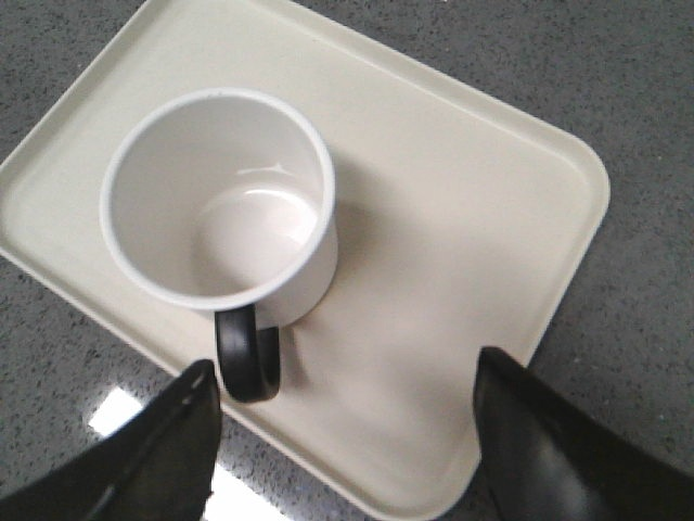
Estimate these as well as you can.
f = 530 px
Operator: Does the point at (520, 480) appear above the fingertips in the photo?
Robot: No.
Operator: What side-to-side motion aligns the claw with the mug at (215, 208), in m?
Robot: 0.077 m to the left, roughly.
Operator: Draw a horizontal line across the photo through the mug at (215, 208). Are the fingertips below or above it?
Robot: In the photo, the fingertips are below the mug at (215, 208).
